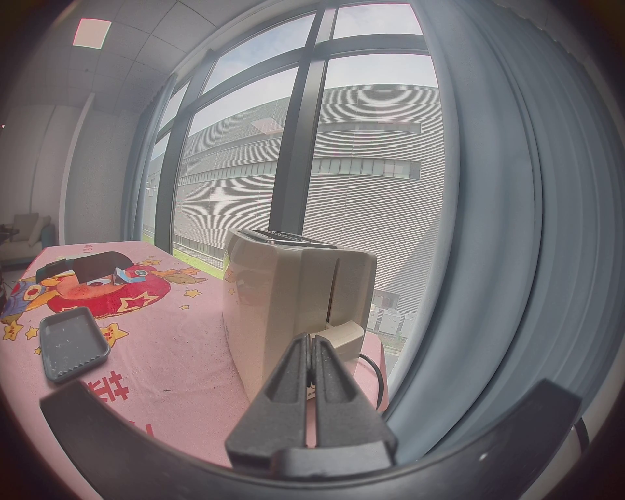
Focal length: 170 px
[request] The toaster seen at [286, 293] is how far from the camera? In centimeters, please. Round it. Digits only.
[reply] 11
[request] How far does the camera sit from pixel [175, 318]? In centimeters, please. Round it. Digits only.
[reply] 22
[request] Distance of pixel [455, 221] from the lens? In centimeters, please. Round it. Digits only.
[reply] 33
